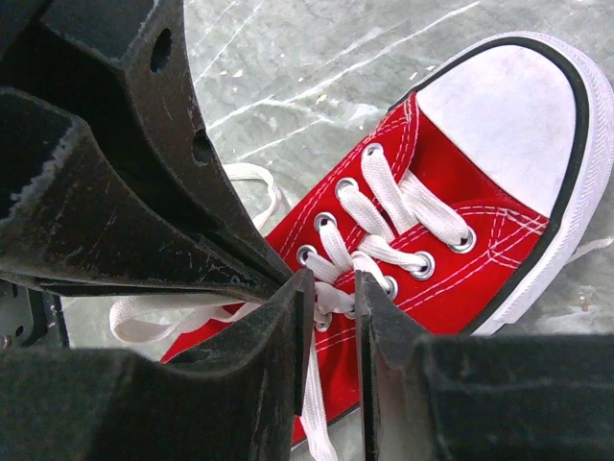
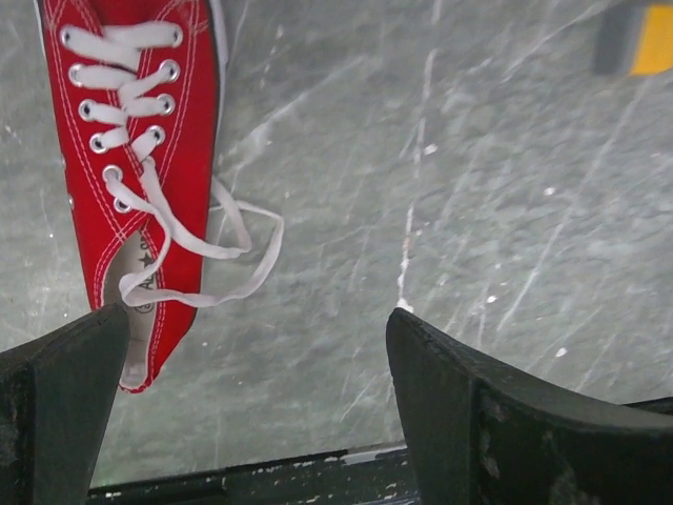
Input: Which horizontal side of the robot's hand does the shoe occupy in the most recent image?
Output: Left
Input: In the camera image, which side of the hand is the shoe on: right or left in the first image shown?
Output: Right
